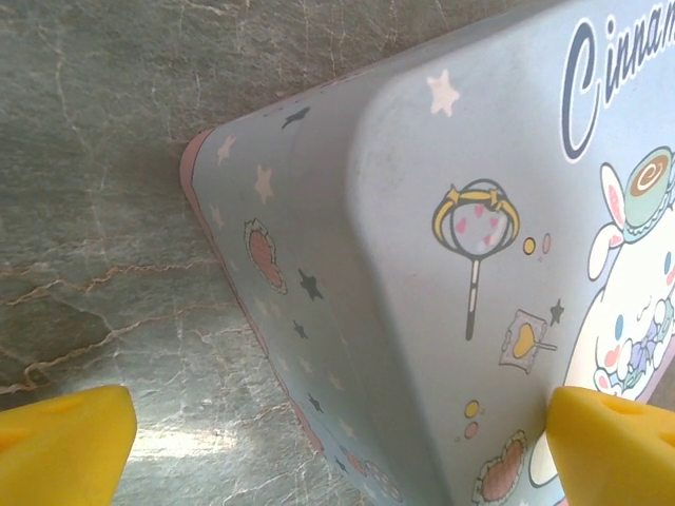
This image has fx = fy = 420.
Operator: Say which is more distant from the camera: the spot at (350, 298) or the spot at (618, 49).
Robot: The spot at (618, 49)
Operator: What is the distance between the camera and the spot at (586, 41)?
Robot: 0.08 m
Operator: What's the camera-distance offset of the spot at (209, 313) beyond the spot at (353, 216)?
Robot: 0.07 m
